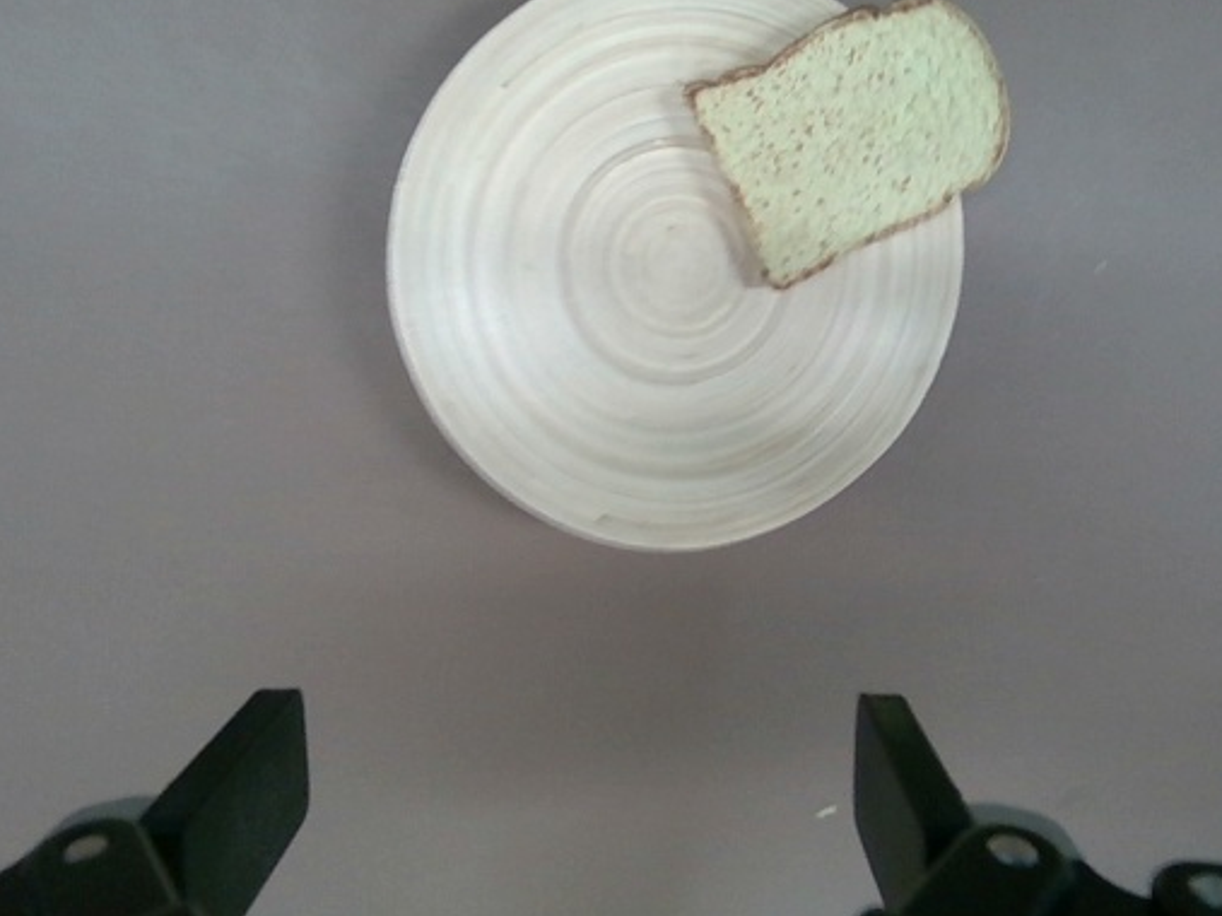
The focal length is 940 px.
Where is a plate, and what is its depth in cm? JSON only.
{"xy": [586, 314], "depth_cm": 50.3}
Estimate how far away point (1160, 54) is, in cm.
54.8
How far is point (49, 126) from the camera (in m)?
0.438
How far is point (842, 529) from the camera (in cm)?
57.9
